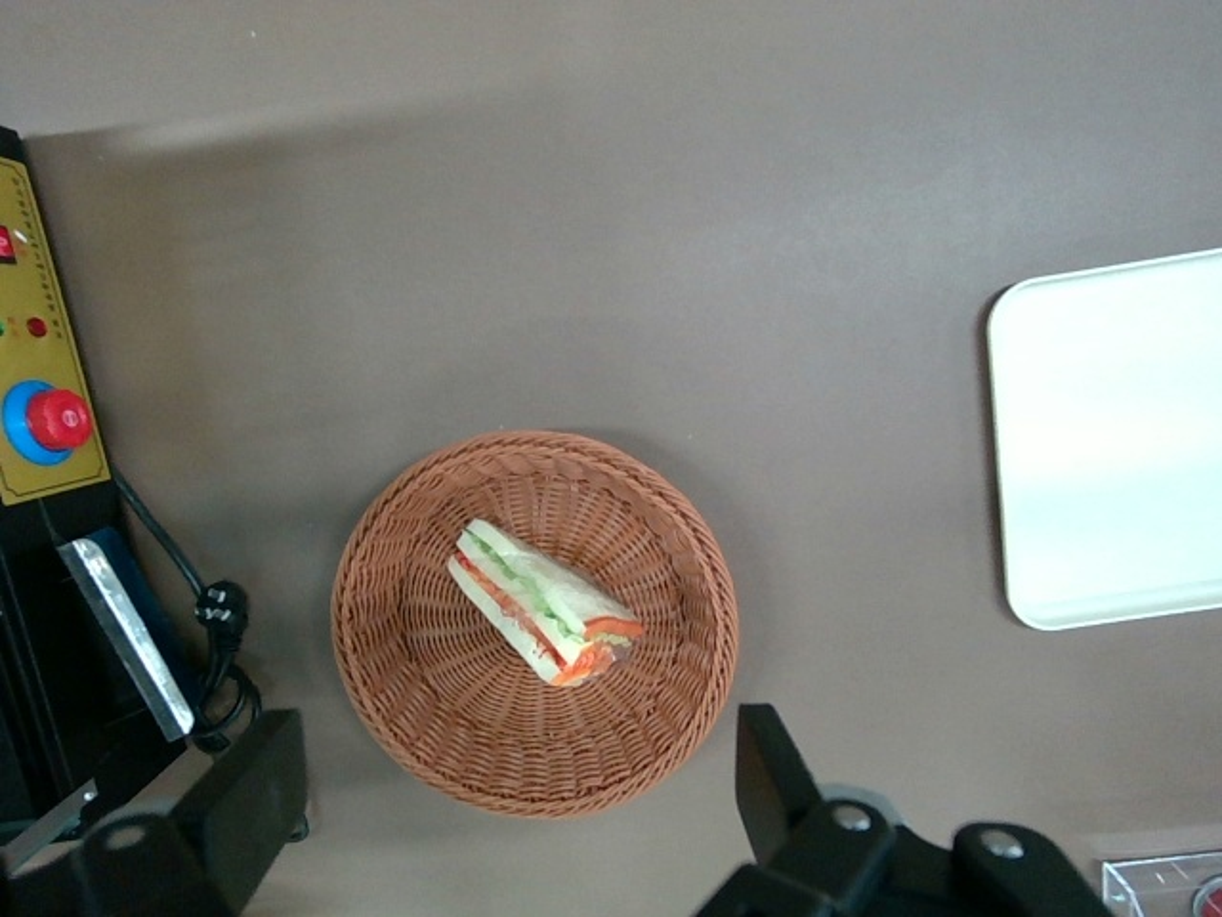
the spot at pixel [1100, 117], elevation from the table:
0 cm
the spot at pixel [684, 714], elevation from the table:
4 cm
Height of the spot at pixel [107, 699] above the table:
9 cm
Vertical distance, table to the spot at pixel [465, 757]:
3 cm
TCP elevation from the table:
40 cm
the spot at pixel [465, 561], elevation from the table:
3 cm
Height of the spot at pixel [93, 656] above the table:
10 cm
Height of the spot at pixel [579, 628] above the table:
11 cm
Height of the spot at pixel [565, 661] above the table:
11 cm
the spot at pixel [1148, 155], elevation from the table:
0 cm
